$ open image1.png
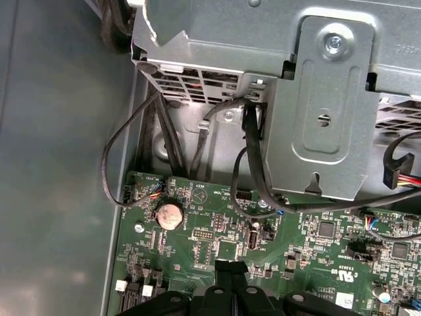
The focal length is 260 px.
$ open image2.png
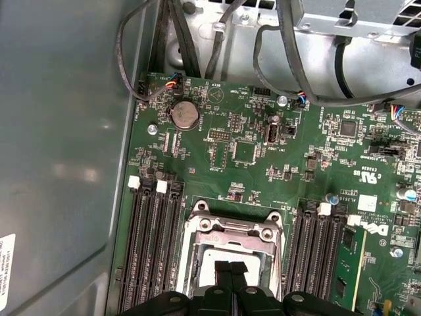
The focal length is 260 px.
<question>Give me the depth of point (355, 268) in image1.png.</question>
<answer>20.1 cm</answer>
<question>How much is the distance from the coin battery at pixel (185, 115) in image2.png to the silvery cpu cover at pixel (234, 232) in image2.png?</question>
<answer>9.4 cm</answer>
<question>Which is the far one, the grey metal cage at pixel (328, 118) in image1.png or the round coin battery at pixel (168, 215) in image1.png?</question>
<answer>the round coin battery</answer>
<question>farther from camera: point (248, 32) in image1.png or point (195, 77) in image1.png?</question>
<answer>point (195, 77) in image1.png</answer>
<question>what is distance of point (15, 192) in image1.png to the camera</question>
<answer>10.1 cm</answer>
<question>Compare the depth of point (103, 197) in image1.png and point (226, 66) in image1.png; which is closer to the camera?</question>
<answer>point (226, 66) in image1.png</answer>
